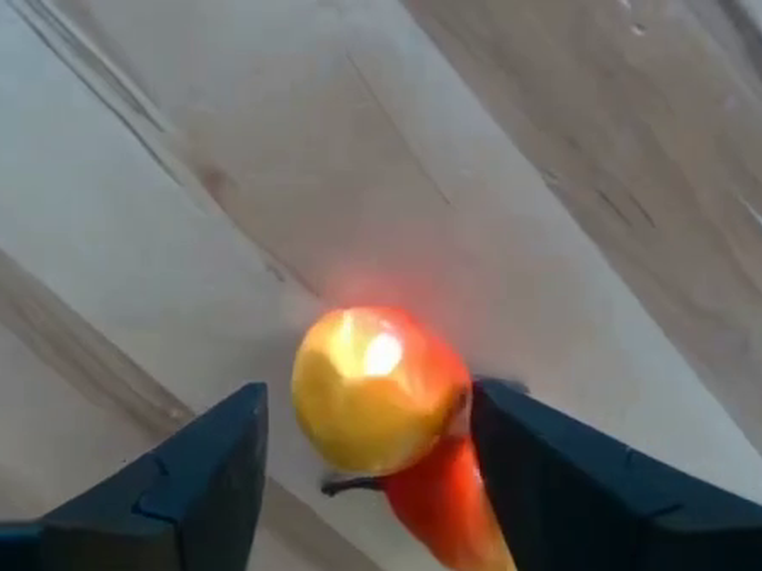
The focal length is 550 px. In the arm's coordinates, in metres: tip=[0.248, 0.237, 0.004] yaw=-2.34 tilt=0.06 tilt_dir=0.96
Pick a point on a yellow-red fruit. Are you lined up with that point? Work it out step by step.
Yellow-red fruit: at (388, 408)
Where the gripper would land: (380, 400)
Gap right in the picture ≈ 0.001 m
Gap up in the picture ≈ 0.008 m
Picture right, in the arm's axes = (cos(yaw), sin(yaw)) = (cos(-2.34), sin(-2.34)) = (-0.696, -0.718)
Picture up, in the arm's axes = (-sin(yaw), cos(yaw)) = (0.718, -0.696)
Move = gap right × picture right + gap up × picture up = 0.001 × (-0.696, -0.718) + 0.008 × (0.718, -0.696) = (0.005, -0.006) m
Goal = tip + move = (0.248, 0.237) + (0.005, -0.006) = (0.253, 0.231) m
Length of the move = √(0.005² + (-0.006)²) = 0.008 m
Lined up (within 0.02 m)? 0.008 < 0.02, so yes
